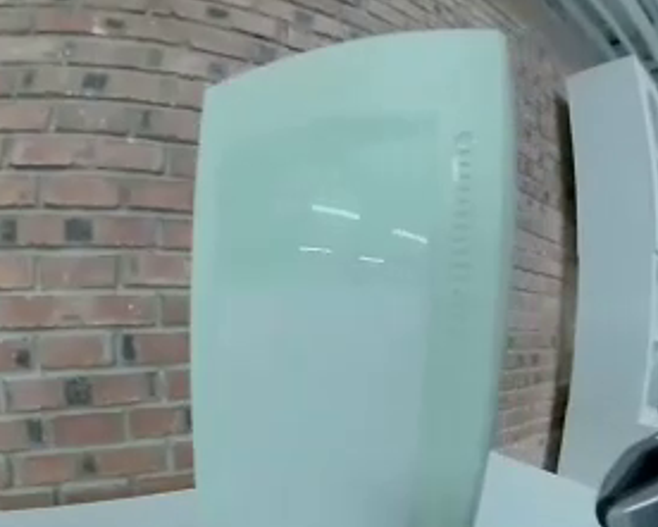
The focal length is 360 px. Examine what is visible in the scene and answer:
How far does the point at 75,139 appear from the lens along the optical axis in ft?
1.637

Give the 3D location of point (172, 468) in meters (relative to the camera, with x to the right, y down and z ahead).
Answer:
(-0.261, 0.317, 0.489)

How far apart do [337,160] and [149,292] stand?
543 millimetres

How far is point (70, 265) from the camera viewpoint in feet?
1.556

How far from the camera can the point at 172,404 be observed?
0.511 meters

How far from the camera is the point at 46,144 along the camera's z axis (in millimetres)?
477

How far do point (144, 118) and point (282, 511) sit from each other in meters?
0.642

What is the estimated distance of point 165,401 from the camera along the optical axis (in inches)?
19.90

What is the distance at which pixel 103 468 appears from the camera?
0.439m

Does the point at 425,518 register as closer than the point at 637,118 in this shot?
Yes

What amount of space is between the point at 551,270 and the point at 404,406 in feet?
4.127

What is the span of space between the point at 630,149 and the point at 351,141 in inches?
53.05

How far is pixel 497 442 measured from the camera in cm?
88.5

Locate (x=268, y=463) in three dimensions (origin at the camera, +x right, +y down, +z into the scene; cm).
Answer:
(-1.1, 3.3, 5.4)

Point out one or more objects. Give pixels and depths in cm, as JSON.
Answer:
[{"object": "tall white cabinet", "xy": [613, 261], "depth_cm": 96.3}]

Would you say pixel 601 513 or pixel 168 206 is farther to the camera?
pixel 168 206

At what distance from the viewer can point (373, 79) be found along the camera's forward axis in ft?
0.189

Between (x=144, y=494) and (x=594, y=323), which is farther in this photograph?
(x=594, y=323)
